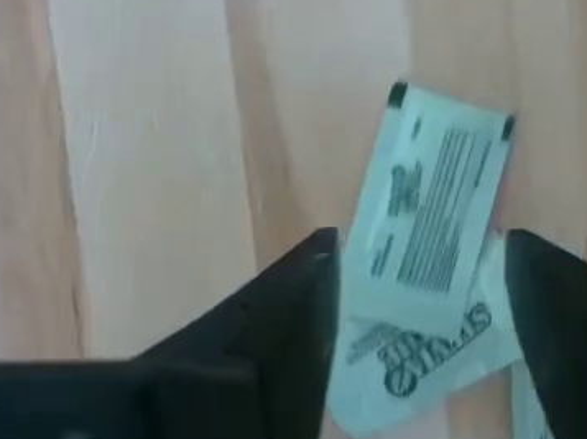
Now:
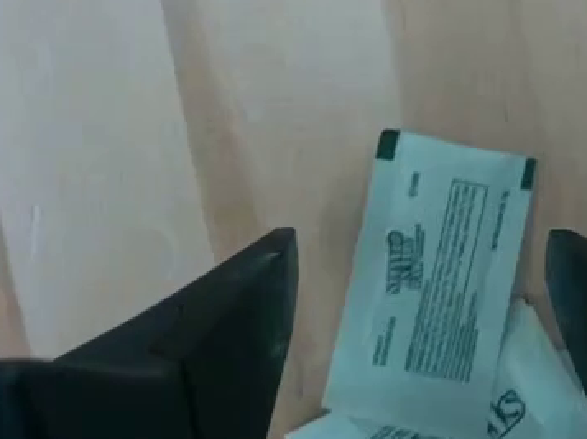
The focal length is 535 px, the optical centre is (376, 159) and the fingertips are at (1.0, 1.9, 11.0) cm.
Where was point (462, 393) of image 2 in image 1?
[442, 302]
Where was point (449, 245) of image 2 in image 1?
[441, 180]
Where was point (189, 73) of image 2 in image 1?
[238, 22]
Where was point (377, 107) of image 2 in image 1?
[391, 62]
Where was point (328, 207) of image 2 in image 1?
[343, 137]
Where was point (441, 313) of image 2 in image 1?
[430, 234]
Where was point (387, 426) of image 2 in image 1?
[380, 325]
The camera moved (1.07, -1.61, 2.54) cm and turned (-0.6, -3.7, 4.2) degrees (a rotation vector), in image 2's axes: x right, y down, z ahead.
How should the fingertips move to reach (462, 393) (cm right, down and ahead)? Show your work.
In image 1: (442, 302)
Lens distortion: small
Without the rotation = (442, 302) rotated by (0.6, 3.7, -4.2) degrees = (487, 291)
Disparity in y = 291 - 393 = -102 px
Pixels from centre = 291 - 159 = 132 px
Depth = (focal length * move down - pixels from centre * move ahead) / disparity = (535 * (-1.61) - 132 * 2.54) / (-102) = (-861.35 - 335.28) / (-102) = -1196.63 / (-102) = 11.7 cm
Right of the camera = (x - centre x) * depth / focal length = (462 - 376) * 11.7 / 535 = 1.9 cm
Down from the camera = (y - centre y) * depth / focal length = (393 - 159) * 11.7 / 535 = 5.1 cm
Offset = (right, down, depth) - fingertips = (1.9, 5.1, 11.7) - (1.0, 1.9, 11.0) = (0.9, 3.2, 0.7) cm
If I closed now, would that point be between the fingertips? no
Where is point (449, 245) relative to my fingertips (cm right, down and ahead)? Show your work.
In image 1: (441, 180)
Lens distortion: small
Without the rotation = (441, 180) rotated by (0.6, 3.7, -4.2) degrees = (478, 168)
Disparity in y = 168 - 245 = -77 px
Pixels from centre = 168 - 159 = 9 px
Depth = (focal length * move down - pixels from centre * move ahead) / disparity = (535 * (-1.61) - 9 * 2.54) / (-77) = (-861.35 - 22.86) / (-77) = -884.21 / (-77) = 11.5 cm
Right of the camera = (x - centre x) * depth / focal length = (449 - 376) * 11.5 / 535 = 1.6 cm
Down from the camera = (y - centre y) * depth / focal length = (245 - 159) * 11.5 / 535 = 1.8 cm
Offset = (right, down, depth) - fingertips = (1.6, 1.8, 11.5) - (1.0, 1.9, 11.0) = (0.6, -0.1, 0.5) cm
If I closed now, would that point be between the fingertips? maybe
